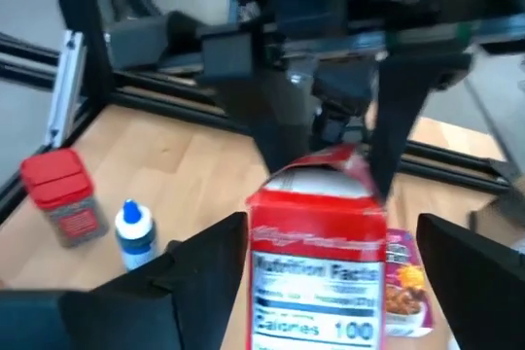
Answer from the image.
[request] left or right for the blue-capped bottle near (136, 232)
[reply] Left.
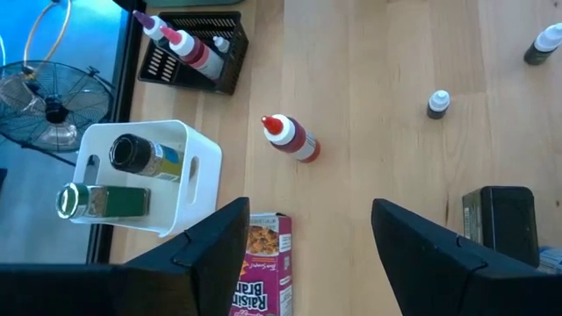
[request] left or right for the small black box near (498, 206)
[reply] Right.
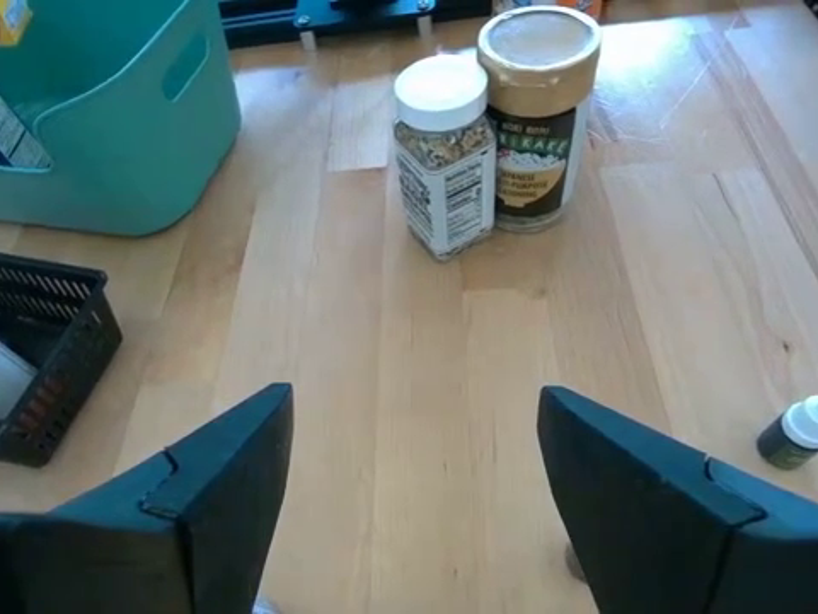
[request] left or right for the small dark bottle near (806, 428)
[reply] Right.
